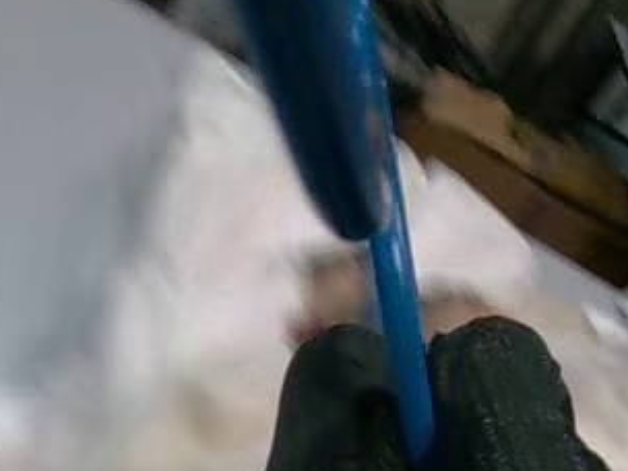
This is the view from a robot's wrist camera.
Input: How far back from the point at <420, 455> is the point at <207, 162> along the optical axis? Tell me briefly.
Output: Roughly 15.5 inches.
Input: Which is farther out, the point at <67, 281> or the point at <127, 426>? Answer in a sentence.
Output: The point at <67, 281> sits farther back.
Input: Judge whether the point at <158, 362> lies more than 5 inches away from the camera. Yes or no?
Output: yes
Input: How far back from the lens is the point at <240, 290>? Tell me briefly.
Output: Close to 14.4 inches.
